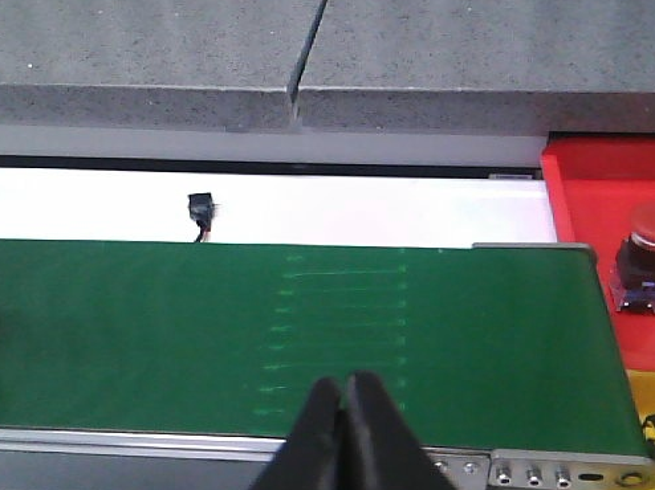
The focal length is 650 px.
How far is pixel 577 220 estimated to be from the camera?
0.544 m

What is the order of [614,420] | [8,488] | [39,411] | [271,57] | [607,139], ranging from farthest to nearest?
[271,57] > [607,139] > [8,488] > [39,411] > [614,420]

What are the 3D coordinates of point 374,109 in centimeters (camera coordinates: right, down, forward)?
(4.0, -11.6, 55.5)

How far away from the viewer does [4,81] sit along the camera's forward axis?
0.591 m

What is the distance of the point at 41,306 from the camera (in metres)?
0.415

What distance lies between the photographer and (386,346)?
37.4 cm

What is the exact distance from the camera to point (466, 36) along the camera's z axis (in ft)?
1.988

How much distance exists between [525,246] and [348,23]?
329mm

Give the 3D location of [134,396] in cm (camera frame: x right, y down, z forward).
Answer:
(-10.5, 8.3, 35.9)

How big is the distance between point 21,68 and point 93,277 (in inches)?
11.15

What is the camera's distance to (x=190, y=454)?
345 millimetres

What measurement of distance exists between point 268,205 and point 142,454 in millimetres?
284

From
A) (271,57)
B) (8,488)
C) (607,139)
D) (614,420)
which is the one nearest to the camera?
(614,420)

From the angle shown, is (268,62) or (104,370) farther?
(268,62)

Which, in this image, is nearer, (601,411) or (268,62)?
(601,411)

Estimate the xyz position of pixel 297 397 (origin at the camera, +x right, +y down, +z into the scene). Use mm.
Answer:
(-16, 82, 352)

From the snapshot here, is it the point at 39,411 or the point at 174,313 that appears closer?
the point at 39,411

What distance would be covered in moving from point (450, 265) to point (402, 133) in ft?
0.625

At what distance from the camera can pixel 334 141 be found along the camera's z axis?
59.8cm

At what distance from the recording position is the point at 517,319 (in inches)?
15.02

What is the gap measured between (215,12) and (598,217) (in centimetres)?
42.6

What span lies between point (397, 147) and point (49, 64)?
0.328m

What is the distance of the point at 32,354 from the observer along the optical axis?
0.387 m
